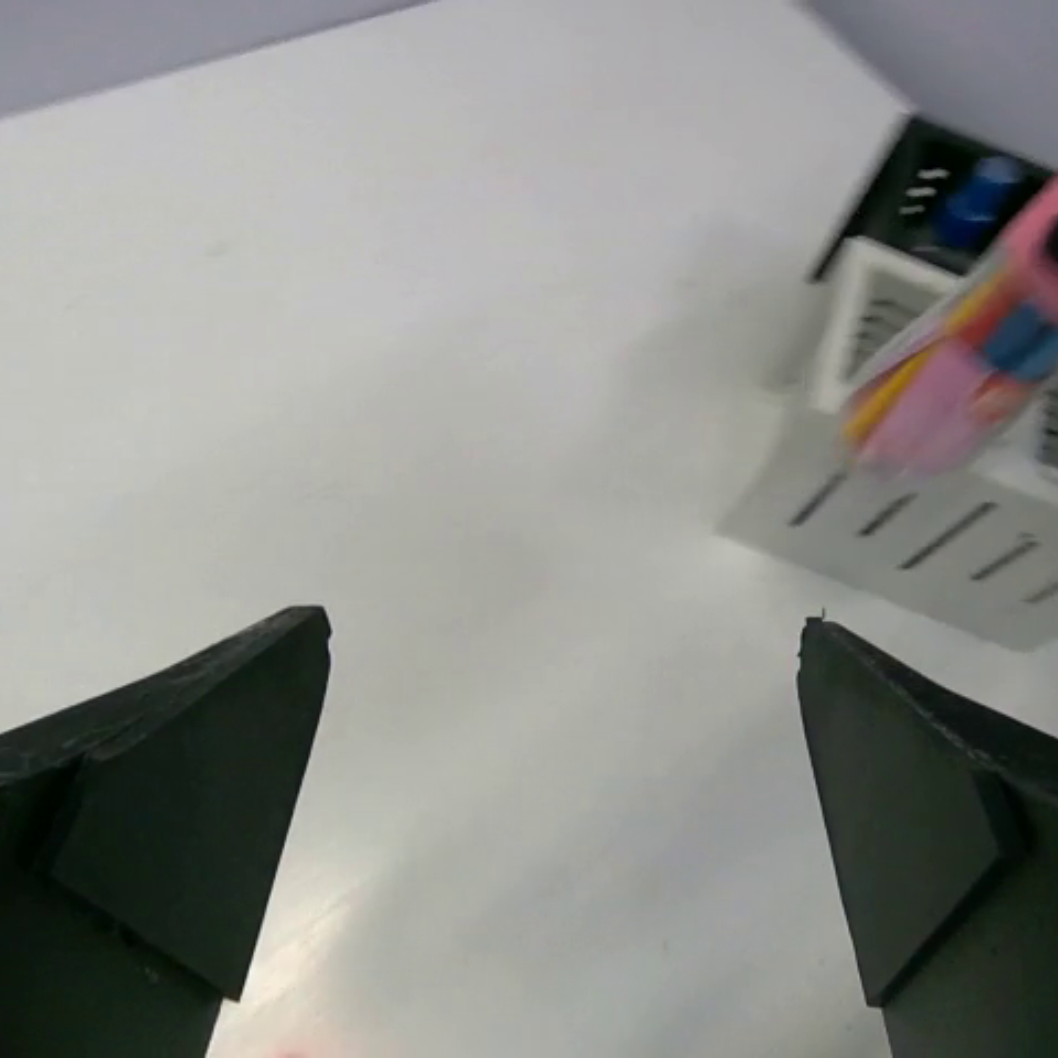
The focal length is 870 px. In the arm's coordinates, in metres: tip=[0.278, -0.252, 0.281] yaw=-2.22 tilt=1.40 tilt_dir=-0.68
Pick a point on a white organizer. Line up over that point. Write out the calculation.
White organizer: at (990, 552)
Spot straight below the gripper: (456, 869)
Error right in the image ≈ 0.233 m
Error up in the image ≈ 0.138 m
Image right, in the arm's axes = (cos(yaw), sin(yaw)) = (cos(-2.22), sin(-2.22)) = (-0.605, -0.797)
Image up, in the arm's axes = (-sin(yaw), cos(yaw)) = (0.797, -0.605)
Move = error right × image right + error up × image up = 0.233 × (-0.605, -0.797) + 0.138 × (0.797, -0.605) = (-0.031, -0.269) m
Goal = tip + move = (0.278, -0.252) + (-0.031, -0.269) = (0.247, -0.521) m
Length of the move = √((-0.031)² + (-0.269)²) = 0.271 m
Lined up already (within 0.02 m)? 0.271 ≥ 0.02, so no
